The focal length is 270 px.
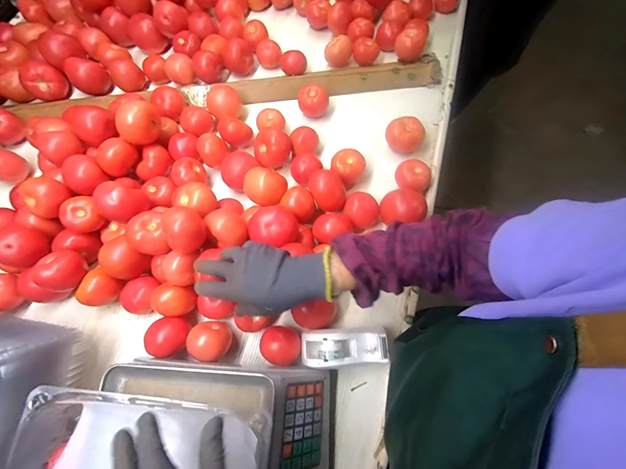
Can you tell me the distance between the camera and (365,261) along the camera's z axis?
0.299m

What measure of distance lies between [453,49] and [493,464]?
828mm

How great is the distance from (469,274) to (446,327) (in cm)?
5.9

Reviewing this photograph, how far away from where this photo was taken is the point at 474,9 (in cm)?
100.1

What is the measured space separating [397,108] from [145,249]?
62.8 centimetres

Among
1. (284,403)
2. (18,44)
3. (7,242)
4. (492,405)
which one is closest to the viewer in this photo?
(492,405)

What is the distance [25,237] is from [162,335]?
30.2cm

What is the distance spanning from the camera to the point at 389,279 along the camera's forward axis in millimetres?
308

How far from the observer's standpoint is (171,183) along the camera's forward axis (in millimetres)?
549

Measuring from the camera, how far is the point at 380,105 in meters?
0.659

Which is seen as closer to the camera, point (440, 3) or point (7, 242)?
point (7, 242)

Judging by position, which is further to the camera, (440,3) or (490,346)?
(440,3)

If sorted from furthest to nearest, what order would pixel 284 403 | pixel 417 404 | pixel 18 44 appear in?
1. pixel 18 44
2. pixel 284 403
3. pixel 417 404

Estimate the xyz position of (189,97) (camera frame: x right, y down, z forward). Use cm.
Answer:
(-29.9, -33.2, 65.0)

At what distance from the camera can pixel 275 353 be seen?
0.432m

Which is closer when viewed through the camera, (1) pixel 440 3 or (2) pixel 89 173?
(2) pixel 89 173

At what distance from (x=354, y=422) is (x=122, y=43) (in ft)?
3.449

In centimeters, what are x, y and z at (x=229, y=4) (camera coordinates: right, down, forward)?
(-21.8, -60.0, 70.0)

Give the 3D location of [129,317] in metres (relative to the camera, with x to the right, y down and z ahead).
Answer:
(-0.344, 0.156, 0.504)

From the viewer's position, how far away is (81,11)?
28.93 inches

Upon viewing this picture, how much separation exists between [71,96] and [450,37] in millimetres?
970

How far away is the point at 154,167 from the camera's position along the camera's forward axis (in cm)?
54.7

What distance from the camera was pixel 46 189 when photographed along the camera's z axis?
47.5 centimetres
